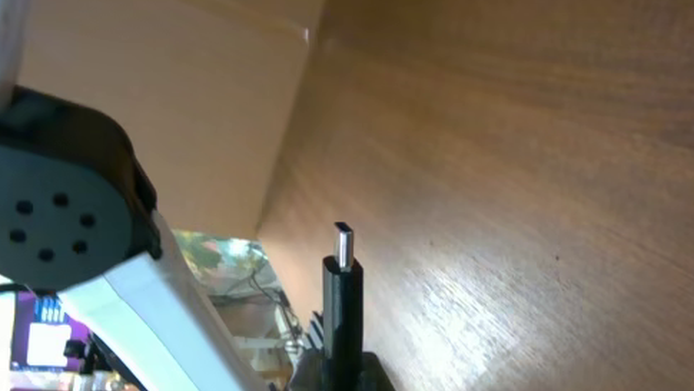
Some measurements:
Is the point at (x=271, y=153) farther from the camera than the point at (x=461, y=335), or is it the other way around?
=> The point at (x=271, y=153).
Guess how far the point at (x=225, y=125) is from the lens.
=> About 814 mm.
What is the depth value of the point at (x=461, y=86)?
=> About 445 mm.
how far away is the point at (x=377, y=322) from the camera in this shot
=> About 497 mm.
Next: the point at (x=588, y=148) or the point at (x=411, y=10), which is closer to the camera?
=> The point at (x=588, y=148).
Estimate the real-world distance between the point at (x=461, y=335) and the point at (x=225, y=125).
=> About 579 mm.
